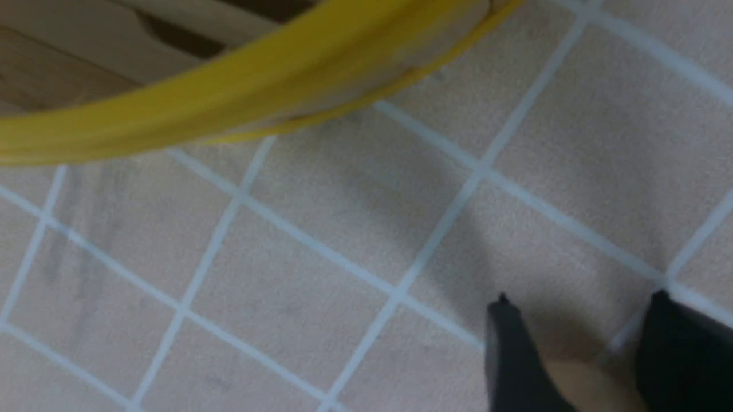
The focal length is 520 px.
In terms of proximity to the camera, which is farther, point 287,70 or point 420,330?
point 420,330

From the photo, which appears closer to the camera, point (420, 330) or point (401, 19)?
point (401, 19)

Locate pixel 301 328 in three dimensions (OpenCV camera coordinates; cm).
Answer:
(-2.1, 3.1, 14.1)

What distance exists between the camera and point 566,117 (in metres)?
0.12

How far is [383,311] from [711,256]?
0.251 ft

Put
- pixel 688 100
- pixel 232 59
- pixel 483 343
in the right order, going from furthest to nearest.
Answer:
pixel 483 343
pixel 688 100
pixel 232 59

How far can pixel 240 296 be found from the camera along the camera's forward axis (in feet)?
0.47

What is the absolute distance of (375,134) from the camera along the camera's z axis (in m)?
0.12

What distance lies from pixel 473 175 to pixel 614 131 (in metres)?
0.03

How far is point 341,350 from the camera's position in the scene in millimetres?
140

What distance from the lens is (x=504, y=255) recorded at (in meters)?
0.12

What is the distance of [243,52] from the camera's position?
62 mm

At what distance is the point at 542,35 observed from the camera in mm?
113

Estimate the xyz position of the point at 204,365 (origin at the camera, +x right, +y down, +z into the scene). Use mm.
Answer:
(-50, 43, 150)

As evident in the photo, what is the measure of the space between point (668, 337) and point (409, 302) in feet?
0.19

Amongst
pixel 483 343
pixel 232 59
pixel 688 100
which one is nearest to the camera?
pixel 232 59

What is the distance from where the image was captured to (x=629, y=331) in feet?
0.40

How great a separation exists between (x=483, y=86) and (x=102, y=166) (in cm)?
10.3

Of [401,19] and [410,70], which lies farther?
[410,70]

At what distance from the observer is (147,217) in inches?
5.64

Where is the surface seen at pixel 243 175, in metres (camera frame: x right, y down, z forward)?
(-0.035, -0.010, 0.134)

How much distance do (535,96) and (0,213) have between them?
6.03 inches

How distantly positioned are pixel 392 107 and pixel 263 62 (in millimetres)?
64
